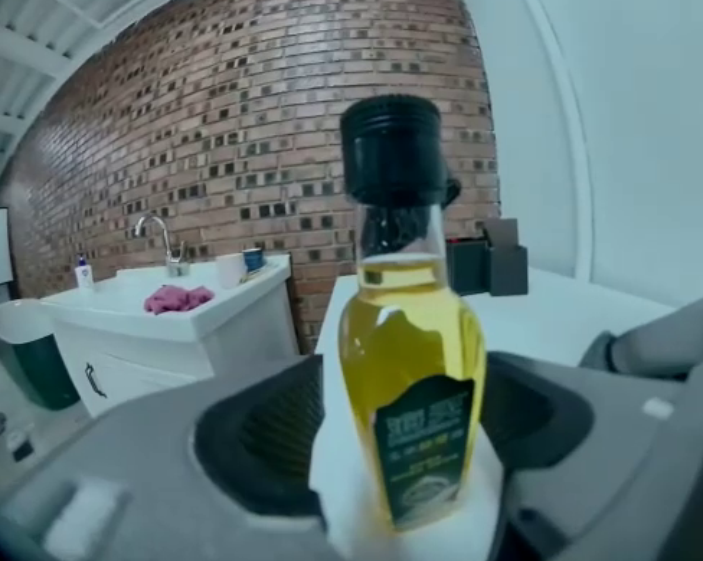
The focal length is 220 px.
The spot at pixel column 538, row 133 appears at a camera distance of 39.8 cm.
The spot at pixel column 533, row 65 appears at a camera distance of 30.2 cm.
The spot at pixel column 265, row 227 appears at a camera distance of 77.4 cm.
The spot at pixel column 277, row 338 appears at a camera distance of 70.1 cm.
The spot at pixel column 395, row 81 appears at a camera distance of 58.7 cm.
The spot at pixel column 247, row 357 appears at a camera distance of 51.5 cm.
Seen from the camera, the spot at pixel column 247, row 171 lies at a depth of 72.2 cm.
